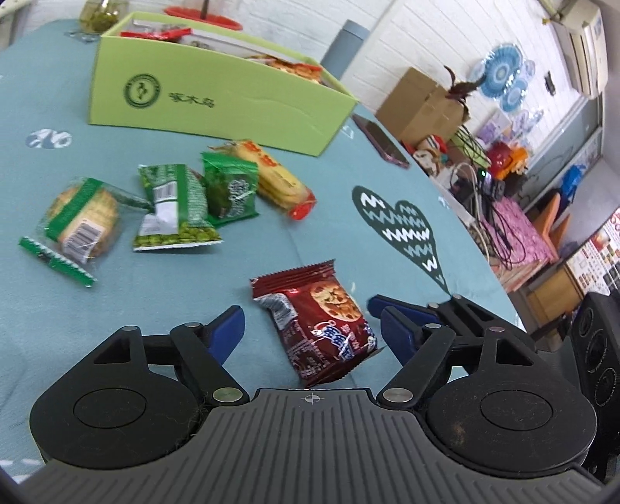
Distance from the dark-red cookie packet at pixel (321, 322) to the spot at (136, 158)? Use centimetres. No need to be exact. Don't use digits. Answer: Twenty centimetres
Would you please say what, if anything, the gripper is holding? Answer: It isn't holding anything; a dark-red packet lies between its fingers.
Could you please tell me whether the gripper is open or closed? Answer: It is open.
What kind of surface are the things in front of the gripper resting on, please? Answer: A table with a blue patterned covering.
Could you check if the dark-red cookie packet at pixel (321, 322) is closer to the camera than 28 centimetres? True or false? Answer: True
